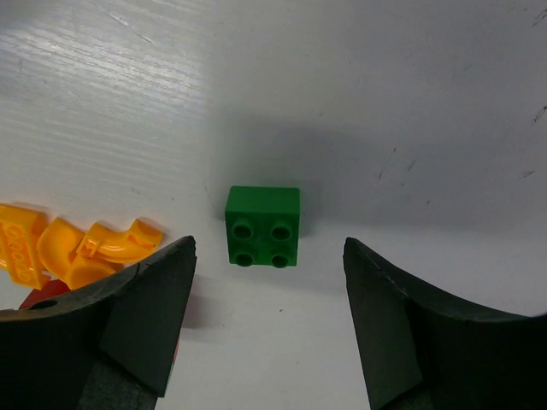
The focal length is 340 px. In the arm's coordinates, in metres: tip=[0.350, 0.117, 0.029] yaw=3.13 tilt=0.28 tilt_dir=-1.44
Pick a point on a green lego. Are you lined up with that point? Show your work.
Green lego: pixel (262, 215)
Going straight down, the gripper lands at: (268, 244)
Error right in the picture ≈ -0.001 m
Error up in the picture ≈ 0.016 m
Picture right, in the arm's axes = (cos(yaw), sin(yaw)) = (cos(3.13), sin(3.13)) = (-1.000, 0.012)
Picture up, in the arm's axes = (-sin(yaw), cos(yaw)) = (-0.012, -1.000)
Move = error right * picture right + error up * picture up = -0.001 * (-1.000, 0.012) + 0.016 * (-0.012, -1.000) = (0.001, -0.016) m
Target = tip + move = (0.350, 0.117) + (0.001, -0.016) = (0.351, 0.101) m
Distance to move = sqrt(0.001^2 + (-0.016)^2) = 0.016 m
Lined up (within 0.02 m)? 0.016 < 0.02, so yes
